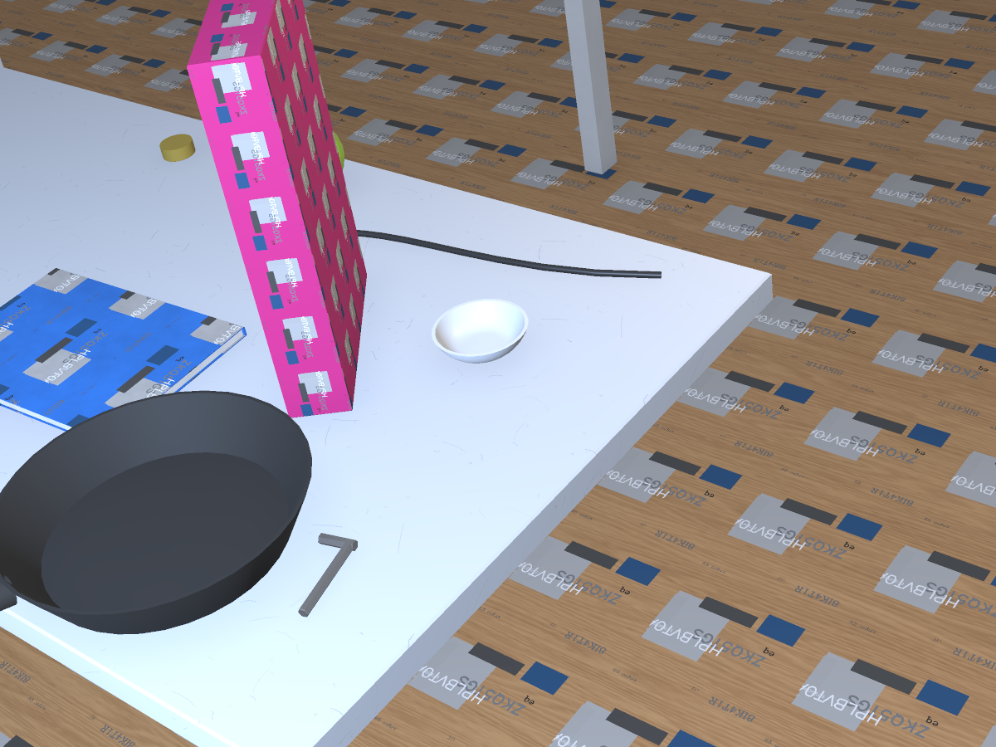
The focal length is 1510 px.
> Which of the book at (99, 348) and the box at (284, 193) is at the front, depth-wise?
The box
> Can you estimate how far the bowl at (480, 330) is from the box at (284, 193) in m?
About 0.24 m
> Estimate how far from the lens the bowl at (480, 330) is. Answer in m.
About 1.27 m
> Calculate the distance from the hex key at (330, 570) to the point at (358, 281). Answer in m.
About 0.34 m
> Does the point at (7, 636) fall at a range of less than 1 m from the camera?
No
> Depth to the hex key at (330, 570), please. Answer in m.
About 1.06 m
> Between the point at (95, 314) and the point at (227, 549), what's closest to the camera?
The point at (227, 549)
